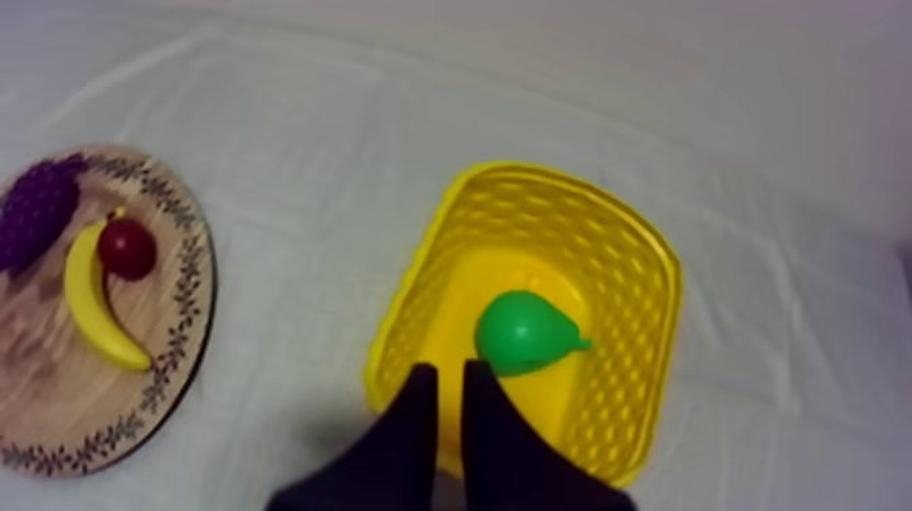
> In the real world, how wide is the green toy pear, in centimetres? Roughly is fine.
7 centimeters
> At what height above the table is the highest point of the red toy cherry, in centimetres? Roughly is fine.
4 centimeters
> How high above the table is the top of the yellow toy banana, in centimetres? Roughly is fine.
4 centimeters
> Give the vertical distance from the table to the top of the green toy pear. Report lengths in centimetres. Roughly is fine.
4 centimeters
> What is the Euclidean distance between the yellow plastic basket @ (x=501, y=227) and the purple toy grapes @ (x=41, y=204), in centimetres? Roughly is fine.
40 centimeters
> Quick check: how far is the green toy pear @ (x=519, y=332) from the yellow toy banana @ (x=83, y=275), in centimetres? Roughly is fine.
34 centimeters
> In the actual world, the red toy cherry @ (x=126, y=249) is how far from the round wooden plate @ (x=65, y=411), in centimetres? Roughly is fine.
14 centimeters
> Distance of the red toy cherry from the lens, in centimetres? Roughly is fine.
34 centimeters
